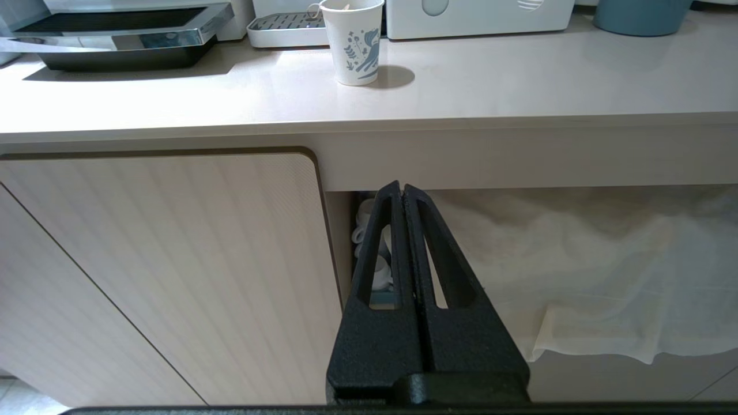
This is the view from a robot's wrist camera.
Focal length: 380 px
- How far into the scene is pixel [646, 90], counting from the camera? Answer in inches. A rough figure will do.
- 17in
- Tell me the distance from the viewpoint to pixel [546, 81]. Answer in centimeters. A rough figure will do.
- 45cm
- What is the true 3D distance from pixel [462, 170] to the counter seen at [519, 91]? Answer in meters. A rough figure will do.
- 0.11m
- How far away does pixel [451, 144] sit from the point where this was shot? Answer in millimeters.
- 427mm
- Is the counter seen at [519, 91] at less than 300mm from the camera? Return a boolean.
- false
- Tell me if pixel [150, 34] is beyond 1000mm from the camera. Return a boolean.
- false
